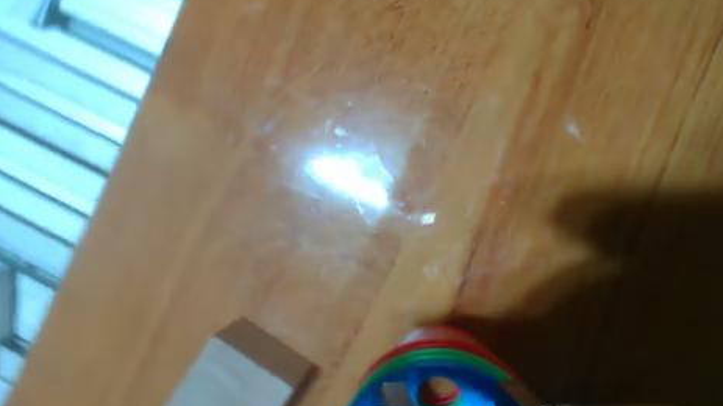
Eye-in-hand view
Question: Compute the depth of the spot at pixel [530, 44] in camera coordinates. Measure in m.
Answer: 0.370

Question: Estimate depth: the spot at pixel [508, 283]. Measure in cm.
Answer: 37.3

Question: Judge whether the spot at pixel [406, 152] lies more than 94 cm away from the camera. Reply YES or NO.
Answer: NO

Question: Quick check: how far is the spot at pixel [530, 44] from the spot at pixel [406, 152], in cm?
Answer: 8.3

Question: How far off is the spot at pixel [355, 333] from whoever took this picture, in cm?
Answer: 38.2

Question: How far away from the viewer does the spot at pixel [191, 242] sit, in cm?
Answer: 39.1

